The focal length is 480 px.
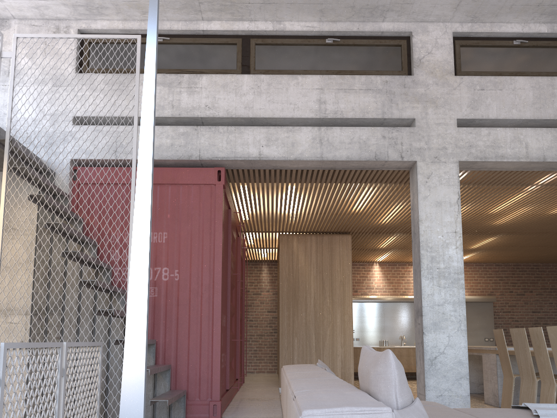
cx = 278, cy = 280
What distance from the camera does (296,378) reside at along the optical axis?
2.94m

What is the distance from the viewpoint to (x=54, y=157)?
5.92 m

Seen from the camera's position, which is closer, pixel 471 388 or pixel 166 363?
pixel 166 363

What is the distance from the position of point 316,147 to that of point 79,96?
3064 millimetres

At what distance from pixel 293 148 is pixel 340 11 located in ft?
5.99

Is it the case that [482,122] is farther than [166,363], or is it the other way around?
[482,122]

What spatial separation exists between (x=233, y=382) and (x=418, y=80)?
16.4 feet

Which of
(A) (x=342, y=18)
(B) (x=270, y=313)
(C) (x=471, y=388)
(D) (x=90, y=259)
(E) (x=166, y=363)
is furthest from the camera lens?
(B) (x=270, y=313)

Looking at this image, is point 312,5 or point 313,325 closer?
point 312,5

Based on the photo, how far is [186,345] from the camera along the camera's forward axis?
5776 mm

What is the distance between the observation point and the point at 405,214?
27.9ft

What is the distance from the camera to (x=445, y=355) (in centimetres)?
567

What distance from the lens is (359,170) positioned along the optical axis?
20.7ft

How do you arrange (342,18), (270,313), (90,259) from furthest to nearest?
(270,313), (342,18), (90,259)

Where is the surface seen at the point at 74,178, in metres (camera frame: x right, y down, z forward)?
(-2.59, -1.29, 6.04)

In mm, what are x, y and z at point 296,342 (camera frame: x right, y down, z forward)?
(365, 1224, 9548)

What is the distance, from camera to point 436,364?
18.6 feet

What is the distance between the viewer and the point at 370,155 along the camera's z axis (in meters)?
5.97

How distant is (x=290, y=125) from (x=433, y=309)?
2969 mm

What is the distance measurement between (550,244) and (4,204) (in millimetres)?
11113

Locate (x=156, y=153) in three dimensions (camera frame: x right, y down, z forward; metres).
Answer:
(-1.51, -1.59, 5.94)

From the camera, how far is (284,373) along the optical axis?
3.75 metres

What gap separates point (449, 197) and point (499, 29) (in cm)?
237
